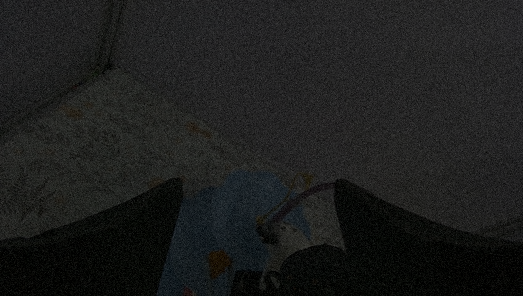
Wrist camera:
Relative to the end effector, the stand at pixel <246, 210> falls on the left.
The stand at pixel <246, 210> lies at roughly 37.6cm from the camera.
